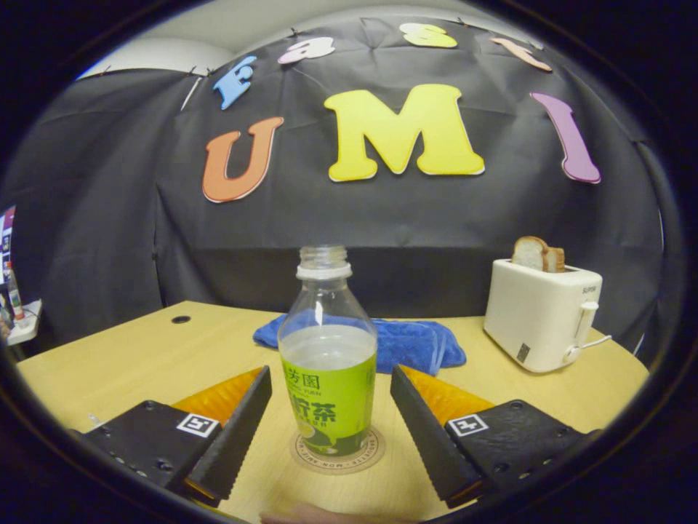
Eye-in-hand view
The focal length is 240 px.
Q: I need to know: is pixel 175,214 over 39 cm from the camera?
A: yes
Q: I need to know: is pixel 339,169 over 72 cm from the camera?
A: no
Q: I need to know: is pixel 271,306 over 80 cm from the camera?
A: no
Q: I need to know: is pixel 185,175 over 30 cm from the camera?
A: yes
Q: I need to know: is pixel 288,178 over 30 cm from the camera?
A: yes
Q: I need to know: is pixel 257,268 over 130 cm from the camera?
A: no
